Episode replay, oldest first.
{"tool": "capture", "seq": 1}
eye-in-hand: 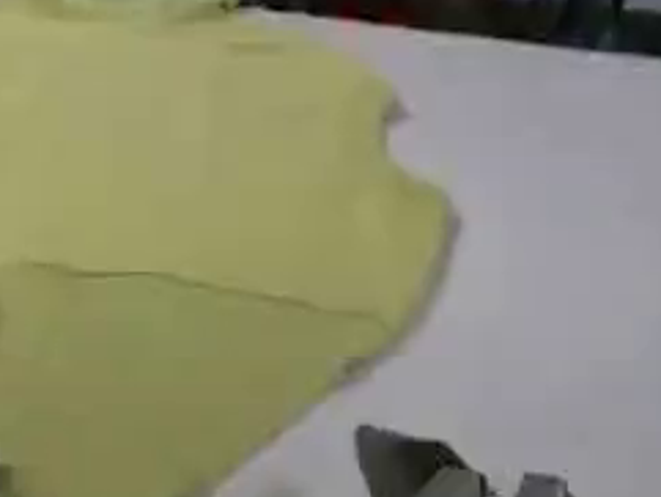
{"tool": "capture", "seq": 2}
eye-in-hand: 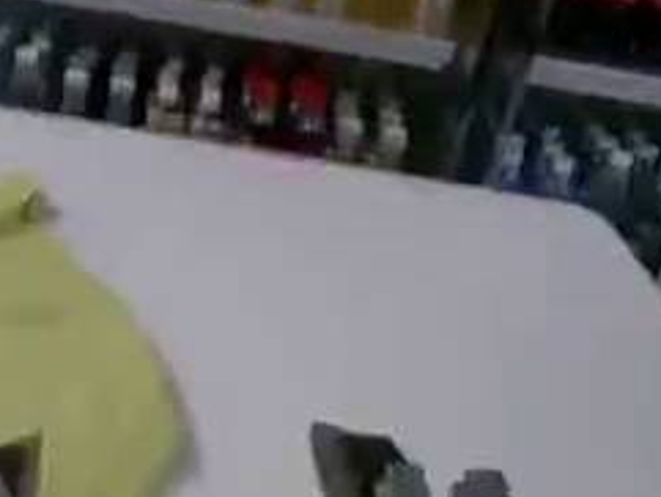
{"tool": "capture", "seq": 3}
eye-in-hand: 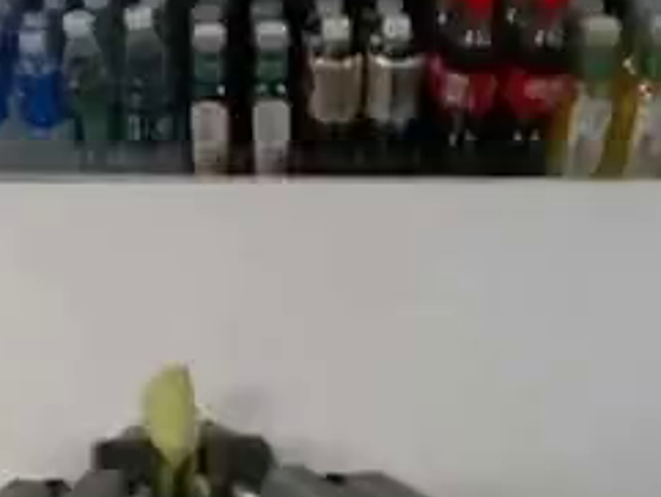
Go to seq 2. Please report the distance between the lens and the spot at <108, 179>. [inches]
23.0

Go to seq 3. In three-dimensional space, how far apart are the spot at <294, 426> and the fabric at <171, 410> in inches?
1.2

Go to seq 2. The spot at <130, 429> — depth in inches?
14.7

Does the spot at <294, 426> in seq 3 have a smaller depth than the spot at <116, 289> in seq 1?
Yes

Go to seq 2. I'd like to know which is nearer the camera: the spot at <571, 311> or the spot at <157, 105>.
spot at <571, 311>

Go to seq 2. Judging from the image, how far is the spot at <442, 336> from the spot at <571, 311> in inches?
4.1

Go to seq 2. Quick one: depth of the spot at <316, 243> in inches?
22.5

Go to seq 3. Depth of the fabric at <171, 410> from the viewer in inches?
9.0

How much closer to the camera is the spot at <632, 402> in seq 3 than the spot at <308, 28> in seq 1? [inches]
16.3

